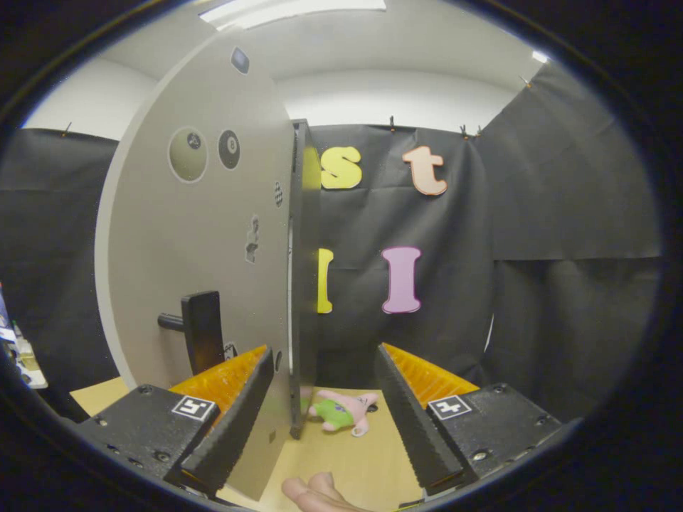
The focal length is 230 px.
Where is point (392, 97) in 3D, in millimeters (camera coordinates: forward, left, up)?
(1029, -324, 1055)

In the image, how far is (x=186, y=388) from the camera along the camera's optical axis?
3.00 inches

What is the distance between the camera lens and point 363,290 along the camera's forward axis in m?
0.963

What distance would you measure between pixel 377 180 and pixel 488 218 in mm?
556

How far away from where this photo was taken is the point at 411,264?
0.942 metres

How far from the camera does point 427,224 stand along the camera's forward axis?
95.2cm

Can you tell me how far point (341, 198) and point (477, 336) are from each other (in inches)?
37.78

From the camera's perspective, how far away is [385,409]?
627 millimetres

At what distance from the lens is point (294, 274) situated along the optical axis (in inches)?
16.84

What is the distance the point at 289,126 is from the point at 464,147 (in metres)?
0.959

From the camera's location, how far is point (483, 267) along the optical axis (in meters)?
0.908

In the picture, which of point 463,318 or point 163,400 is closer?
point 163,400

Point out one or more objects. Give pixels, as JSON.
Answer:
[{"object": "black handle", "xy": [198, 334]}, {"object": "tan table", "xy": [354, 462]}, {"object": "cabinet door", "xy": [191, 242]}]

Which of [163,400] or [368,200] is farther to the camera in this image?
[368,200]

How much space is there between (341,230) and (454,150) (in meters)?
0.749

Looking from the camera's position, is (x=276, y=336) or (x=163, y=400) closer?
(x=163, y=400)

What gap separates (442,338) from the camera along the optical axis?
0.913 metres

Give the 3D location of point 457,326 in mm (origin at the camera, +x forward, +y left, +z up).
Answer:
(907, -523, -348)
